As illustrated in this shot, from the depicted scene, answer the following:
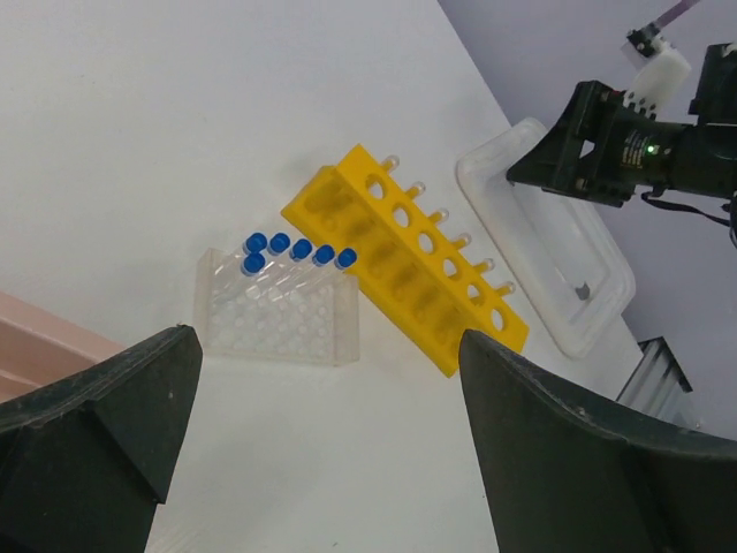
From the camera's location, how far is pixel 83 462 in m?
0.083

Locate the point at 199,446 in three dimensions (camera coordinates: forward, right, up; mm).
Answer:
(357, -124, -124)

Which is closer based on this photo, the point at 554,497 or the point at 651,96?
the point at 554,497

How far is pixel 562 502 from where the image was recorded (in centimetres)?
7.8

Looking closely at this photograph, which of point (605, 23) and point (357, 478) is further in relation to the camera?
point (605, 23)

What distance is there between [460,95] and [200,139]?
37.4 cm

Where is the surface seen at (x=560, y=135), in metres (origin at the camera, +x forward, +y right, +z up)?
(0.492, 0.184, 0.136)

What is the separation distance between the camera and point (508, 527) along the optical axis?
0.342 feet

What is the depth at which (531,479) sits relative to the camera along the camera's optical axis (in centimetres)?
9.1

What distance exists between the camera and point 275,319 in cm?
41.9

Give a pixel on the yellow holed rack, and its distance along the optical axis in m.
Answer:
(401, 274), 0.497 m

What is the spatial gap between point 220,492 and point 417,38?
576 millimetres

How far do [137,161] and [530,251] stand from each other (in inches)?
18.60

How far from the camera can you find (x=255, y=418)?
1.267ft

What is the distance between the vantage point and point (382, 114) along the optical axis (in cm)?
57.1

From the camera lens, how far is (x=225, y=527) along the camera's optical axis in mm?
350

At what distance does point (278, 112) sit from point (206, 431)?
0.304 m

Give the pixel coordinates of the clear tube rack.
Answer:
(280, 320)

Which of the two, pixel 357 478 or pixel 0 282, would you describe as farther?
pixel 357 478
